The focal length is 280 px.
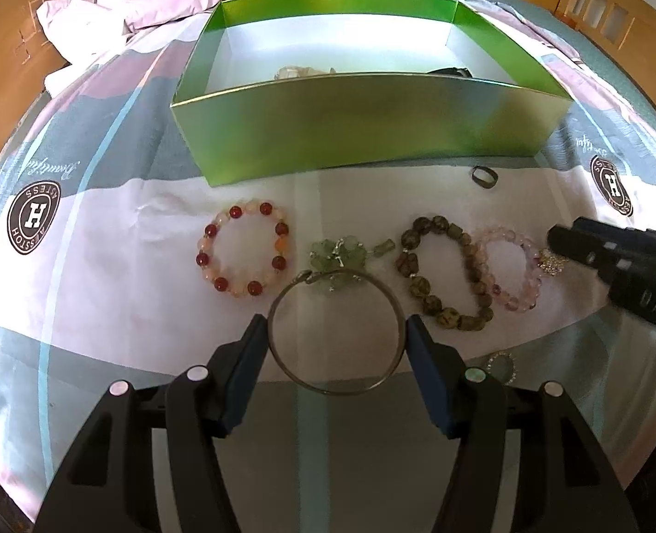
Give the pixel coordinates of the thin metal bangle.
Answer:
[336, 330]

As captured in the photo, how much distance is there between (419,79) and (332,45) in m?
0.202

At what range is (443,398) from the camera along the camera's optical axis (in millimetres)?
72

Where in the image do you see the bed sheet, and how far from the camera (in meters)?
(105,305), 0.142 meters

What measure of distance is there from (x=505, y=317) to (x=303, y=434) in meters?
0.130

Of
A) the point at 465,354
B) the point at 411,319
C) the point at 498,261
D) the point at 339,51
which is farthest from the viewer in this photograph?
the point at 339,51

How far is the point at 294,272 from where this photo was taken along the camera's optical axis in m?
0.154

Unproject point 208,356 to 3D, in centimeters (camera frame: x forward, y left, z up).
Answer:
(13.6, 6.3, -4.8)

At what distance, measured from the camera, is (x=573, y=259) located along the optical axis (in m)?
0.121

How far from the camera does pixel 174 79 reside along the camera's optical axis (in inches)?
9.05

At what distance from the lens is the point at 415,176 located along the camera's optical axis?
0.589ft

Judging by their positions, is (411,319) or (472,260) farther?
(472,260)

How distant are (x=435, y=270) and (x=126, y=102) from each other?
0.351 meters

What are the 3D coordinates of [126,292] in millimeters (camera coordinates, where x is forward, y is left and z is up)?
(146, 127, -19)

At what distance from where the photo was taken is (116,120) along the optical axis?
208 millimetres

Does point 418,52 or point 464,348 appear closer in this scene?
point 464,348

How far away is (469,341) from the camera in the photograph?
0.458 ft

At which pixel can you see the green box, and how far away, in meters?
(359,139), 0.158 meters

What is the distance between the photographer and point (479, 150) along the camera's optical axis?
0.596 feet

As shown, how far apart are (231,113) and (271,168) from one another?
0.051m
